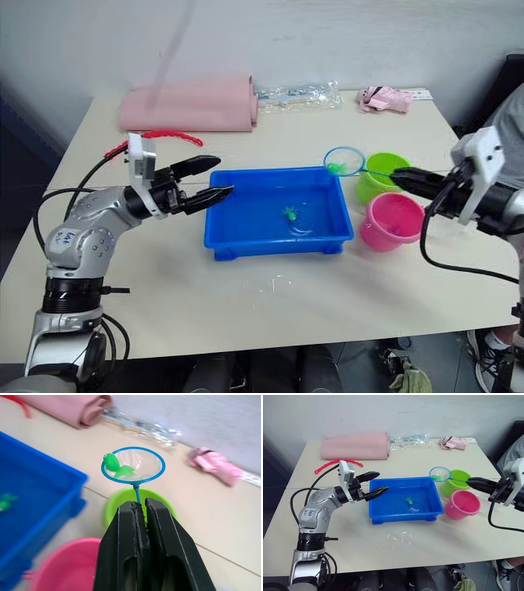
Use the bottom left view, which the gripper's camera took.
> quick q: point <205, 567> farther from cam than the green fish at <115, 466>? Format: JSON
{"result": false}
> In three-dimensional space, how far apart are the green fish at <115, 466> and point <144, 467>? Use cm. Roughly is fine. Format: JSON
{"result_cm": 3}
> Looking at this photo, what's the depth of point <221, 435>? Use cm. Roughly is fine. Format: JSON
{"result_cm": 59}
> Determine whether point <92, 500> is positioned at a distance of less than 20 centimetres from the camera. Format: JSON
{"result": false}
